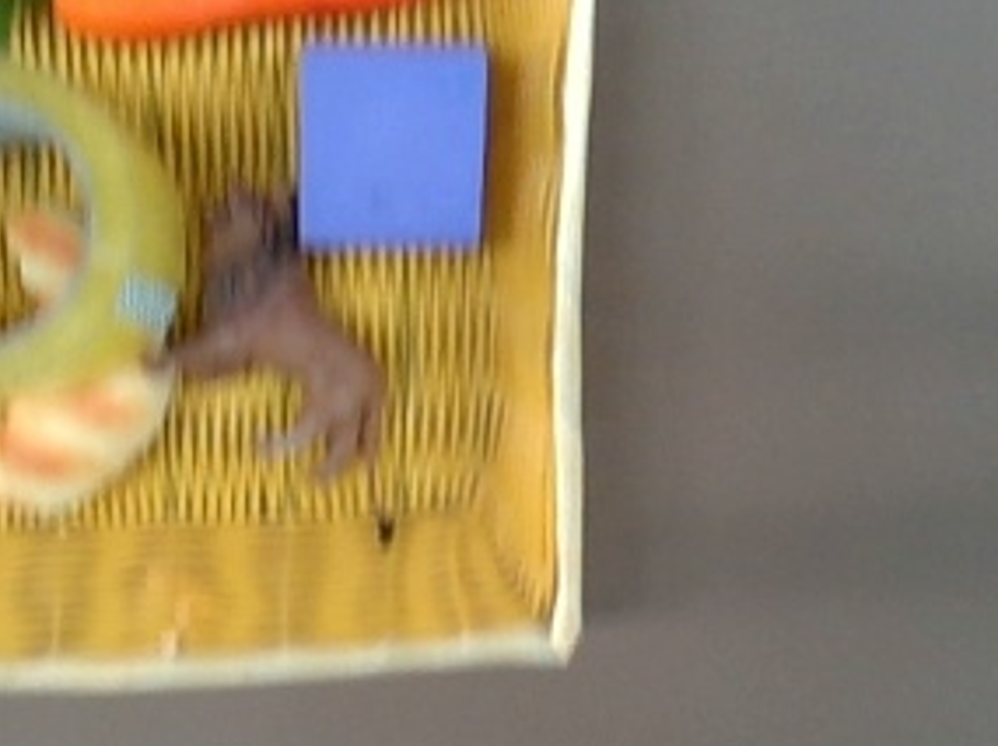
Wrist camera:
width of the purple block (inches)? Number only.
2.3
